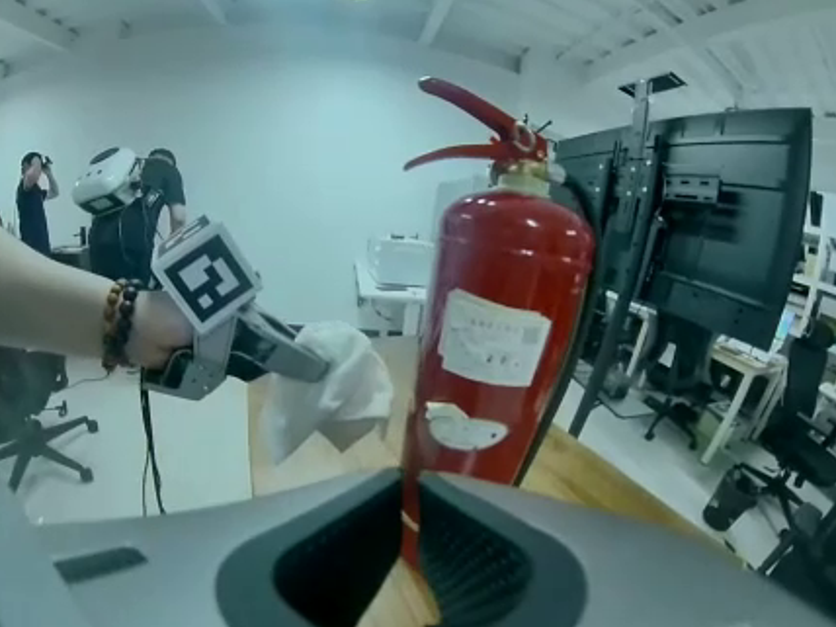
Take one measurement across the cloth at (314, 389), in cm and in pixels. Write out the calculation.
True span ~ 14.2 cm
Endpoints: (265, 400), (387, 374)
Span in pixels = sqrt((387 - 265)**2 + (400 - 374)**2) = 125 px
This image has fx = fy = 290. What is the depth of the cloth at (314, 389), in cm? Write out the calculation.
Distance from the camera = focal length * true span / span in pixels = 290 * 14.2 / 125 = 32.9 cm
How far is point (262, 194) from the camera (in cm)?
209.2
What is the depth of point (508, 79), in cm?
214.1
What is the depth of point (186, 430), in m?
1.286
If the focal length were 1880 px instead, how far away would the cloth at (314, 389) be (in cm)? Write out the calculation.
Distance from the camera = focal length * true span / span in pixels = 1880 * 14.2 / 125 = 213.6 cm
